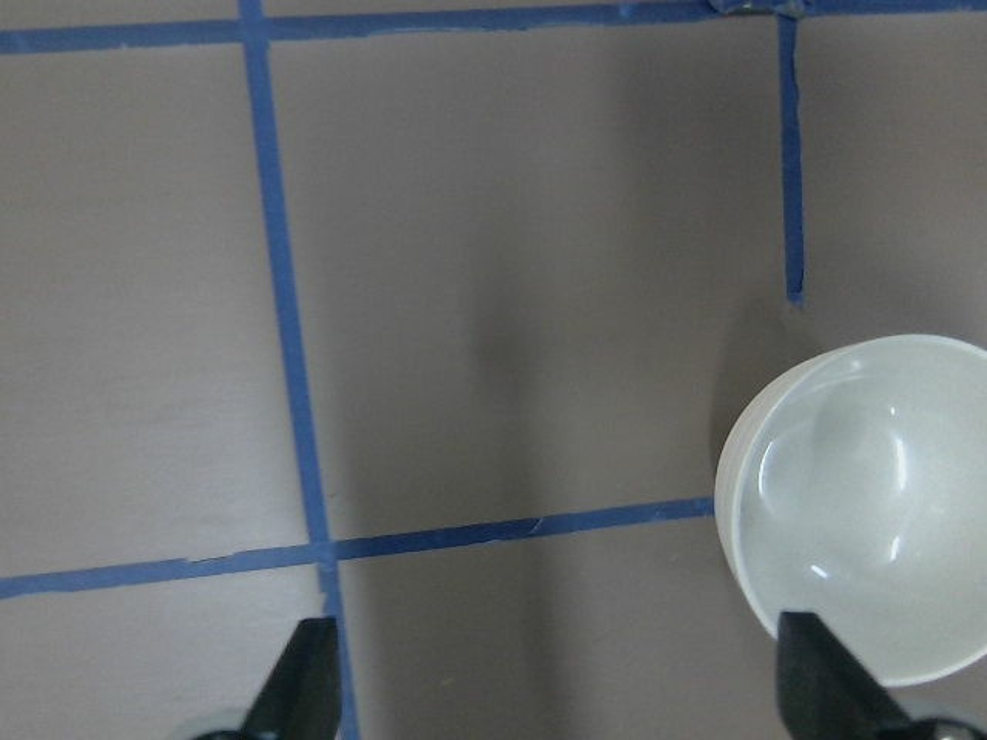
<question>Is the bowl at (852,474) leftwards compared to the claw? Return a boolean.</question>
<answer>false</answer>
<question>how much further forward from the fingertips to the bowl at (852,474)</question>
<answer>approximately 0.205 metres</answer>
